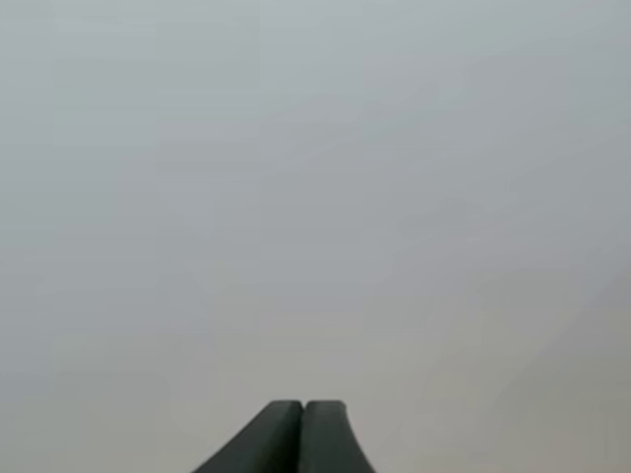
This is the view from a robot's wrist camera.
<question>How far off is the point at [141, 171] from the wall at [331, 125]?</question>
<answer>roughly 127 mm</answer>
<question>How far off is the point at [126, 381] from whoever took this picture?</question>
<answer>roughly 450 mm</answer>
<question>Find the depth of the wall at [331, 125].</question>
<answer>roughly 402 mm</answer>
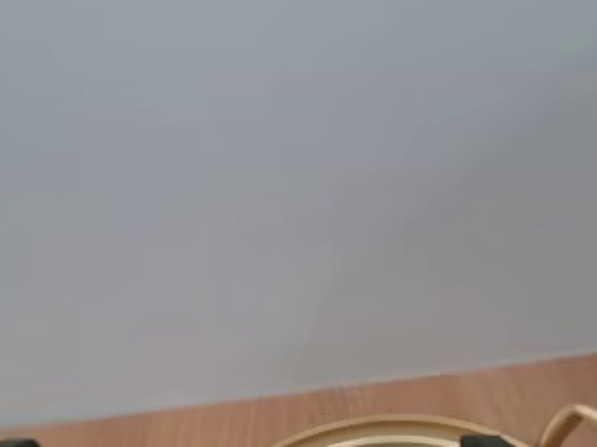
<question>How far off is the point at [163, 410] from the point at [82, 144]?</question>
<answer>roughly 162 mm</answer>
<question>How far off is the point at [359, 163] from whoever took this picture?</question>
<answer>roughly 384 mm</answer>
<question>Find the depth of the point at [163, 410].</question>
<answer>roughly 432 mm</answer>
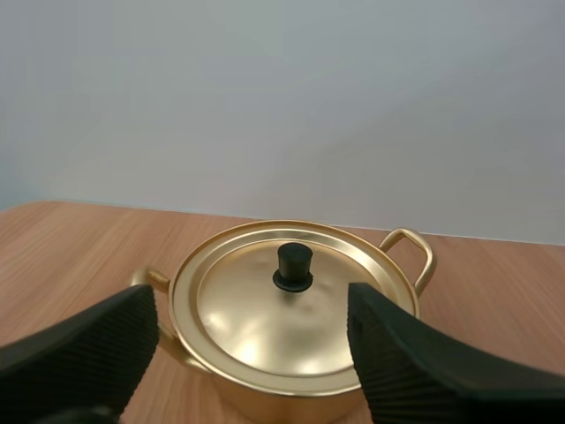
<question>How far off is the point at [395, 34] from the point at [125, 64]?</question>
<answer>roughly 277 mm</answer>
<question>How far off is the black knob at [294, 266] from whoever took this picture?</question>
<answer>roughly 219 mm</answer>
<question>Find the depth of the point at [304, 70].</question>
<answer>roughly 354 mm</answer>
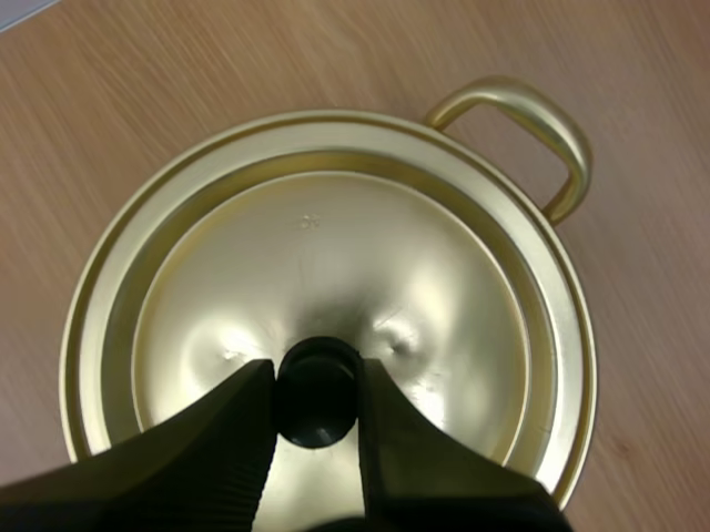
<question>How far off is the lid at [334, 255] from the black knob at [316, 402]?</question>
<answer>roughly 47 mm</answer>
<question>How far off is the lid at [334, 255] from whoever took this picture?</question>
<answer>roughly 142 mm</answer>
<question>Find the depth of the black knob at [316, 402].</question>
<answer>roughly 119 mm</answer>
